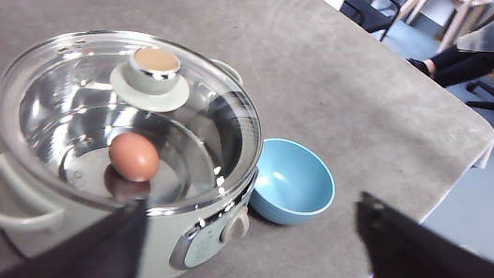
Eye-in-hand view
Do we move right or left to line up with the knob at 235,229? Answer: Left.
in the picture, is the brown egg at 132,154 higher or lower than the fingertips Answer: Higher.
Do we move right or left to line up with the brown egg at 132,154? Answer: Left.
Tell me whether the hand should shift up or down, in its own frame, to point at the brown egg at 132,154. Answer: Down.
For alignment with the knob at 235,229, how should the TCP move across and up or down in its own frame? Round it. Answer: Left by 2cm and down by 16cm.
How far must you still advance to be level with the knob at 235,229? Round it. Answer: Approximately 23cm.
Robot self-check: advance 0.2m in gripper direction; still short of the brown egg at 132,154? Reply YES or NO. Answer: YES.
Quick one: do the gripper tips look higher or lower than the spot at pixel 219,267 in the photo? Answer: Higher.
